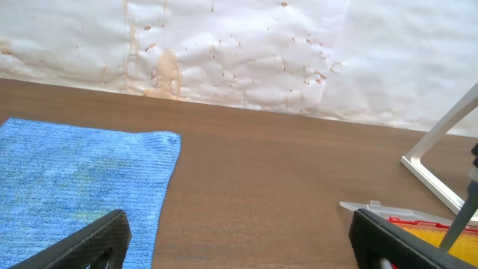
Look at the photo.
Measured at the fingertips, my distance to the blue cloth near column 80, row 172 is thirty-two centimetres.
